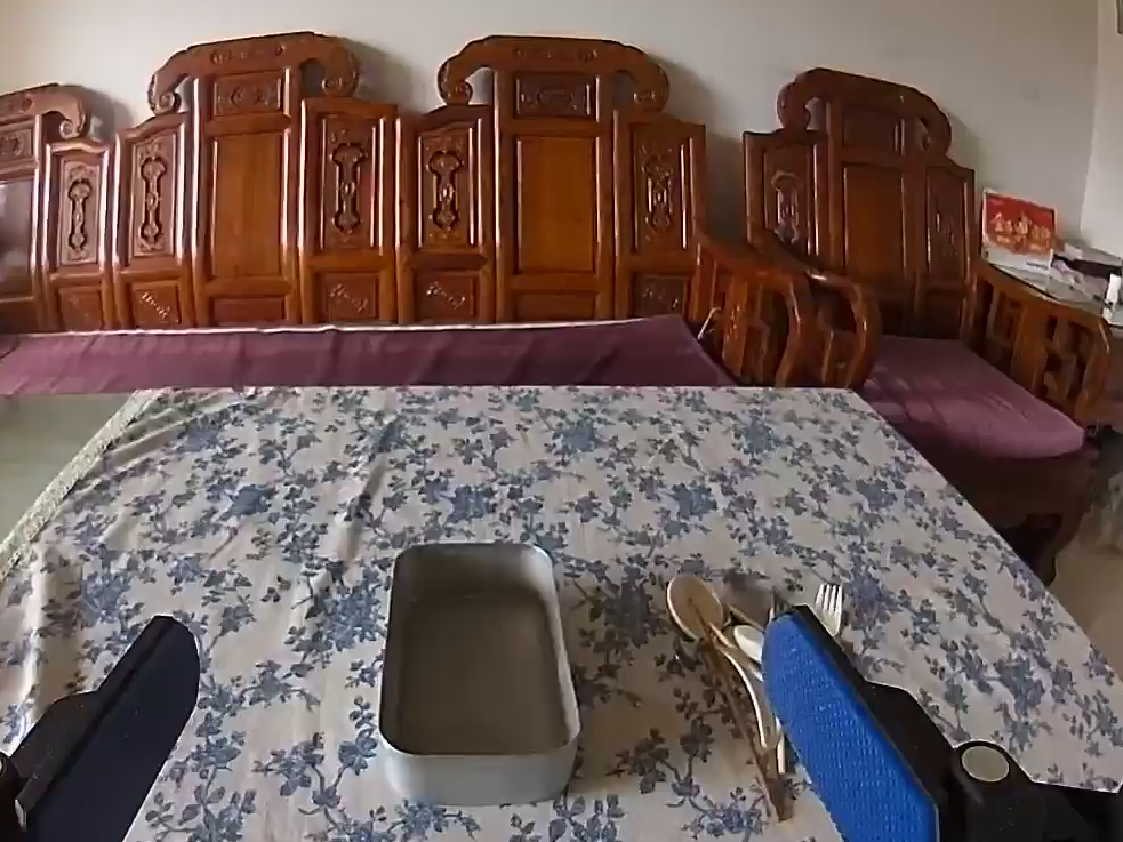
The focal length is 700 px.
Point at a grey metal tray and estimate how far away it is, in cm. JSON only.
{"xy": [480, 708], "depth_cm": 46.7}
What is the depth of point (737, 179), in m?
1.550
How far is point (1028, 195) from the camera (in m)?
1.504
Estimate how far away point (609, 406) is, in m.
0.914
